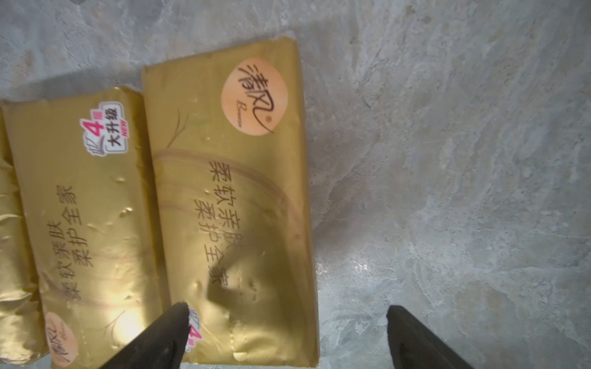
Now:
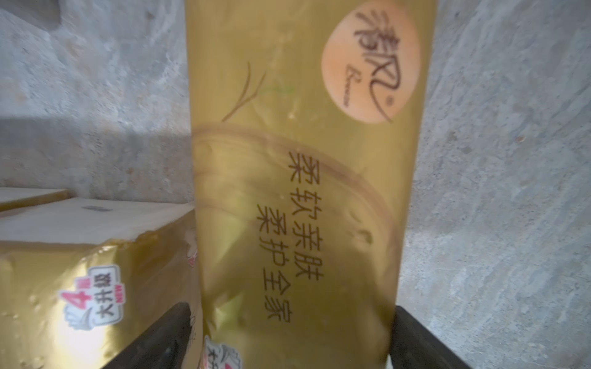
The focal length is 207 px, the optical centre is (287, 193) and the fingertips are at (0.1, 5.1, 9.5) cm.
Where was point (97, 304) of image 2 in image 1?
[108, 133]
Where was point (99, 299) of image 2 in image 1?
[109, 129]
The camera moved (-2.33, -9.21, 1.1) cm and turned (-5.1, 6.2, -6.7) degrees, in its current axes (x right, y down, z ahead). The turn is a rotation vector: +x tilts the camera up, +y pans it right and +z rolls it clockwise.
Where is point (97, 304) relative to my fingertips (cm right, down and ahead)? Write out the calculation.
Same point in image 1: (108, 133)
Lens distortion: small
Corrected for the turn = (108, 133) rotated by (5.1, -6.2, 6.7) degrees = (68, 79)
Disparity in y = 79 - 304 = -225 px
Pixels from centre = 79 - 193 = -114 px
Depth = (focal length * move down - pixels from centre * move ahead) / disparity = (207 * (-9.21) - (-114) * 1.1) / (-225) = (-1906.47 - (-125.4)) / (-225) = -1781.07 / (-225) = 7.9 cm
Right of the camera: about -7.3 cm
Down from the camera: about 3.9 cm
Offset = (right, down, depth) - fingertips = (-7.3, 3.9, 7.9) - (0.1, 5.1, 9.5) = (-7.4, -1.2, -1.6) cm
Between the fingers? no
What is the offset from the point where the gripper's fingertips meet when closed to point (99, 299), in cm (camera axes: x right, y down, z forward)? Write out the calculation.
Same point in image 1: (109, 129)
Lens distortion: small
Corrected for the turn = (109, 129) rotated by (5.1, -6.2, 6.7) degrees = (69, 75)
Disparity in y = 75 - 299 = -224 px
Pixels from centre = 75 - 193 = -118 px
Depth = (focal length * move down - pixels from centre * move ahead) / disparity = (207 * (-9.21) - (-118) * 1.1) / (-224) = (-1906.47 - (-129.8)) / (-224) = -1776.67 / (-224) = 7.9 cm
Right of the camera: about -7.2 cm
Down from the camera: about 3.8 cm
Offset = (right, down, depth) - fingertips = (-7.2, 3.8, 7.9) - (0.1, 5.1, 9.5) = (-7.3, -1.3, -1.6) cm
Between the fingers? no
